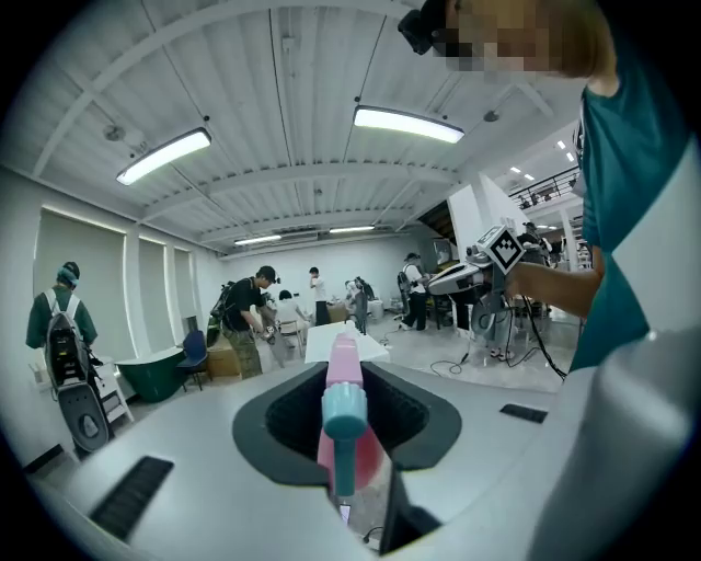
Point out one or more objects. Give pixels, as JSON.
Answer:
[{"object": "teal nozzle", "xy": [343, 407]}]

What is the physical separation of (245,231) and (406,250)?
16.820 ft

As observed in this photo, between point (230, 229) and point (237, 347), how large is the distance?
3.305m

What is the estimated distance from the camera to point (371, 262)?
5.579 metres

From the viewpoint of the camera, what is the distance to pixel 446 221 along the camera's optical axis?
438.7 centimetres

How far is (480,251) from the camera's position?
282 mm

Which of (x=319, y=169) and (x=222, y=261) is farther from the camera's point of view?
(x=222, y=261)

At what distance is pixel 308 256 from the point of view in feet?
17.380

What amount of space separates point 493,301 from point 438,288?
12.0cm

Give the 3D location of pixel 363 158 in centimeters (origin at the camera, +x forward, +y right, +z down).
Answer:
(221.9, 21.0, -189.8)

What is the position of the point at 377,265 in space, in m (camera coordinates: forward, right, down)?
(5.611, 0.953, -0.508)

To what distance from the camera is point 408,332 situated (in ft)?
11.626

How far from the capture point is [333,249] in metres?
5.397

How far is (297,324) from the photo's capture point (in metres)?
3.206

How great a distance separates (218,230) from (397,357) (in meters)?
5.003

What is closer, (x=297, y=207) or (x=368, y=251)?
(x=297, y=207)

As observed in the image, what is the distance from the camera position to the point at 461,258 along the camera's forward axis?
3.253 m
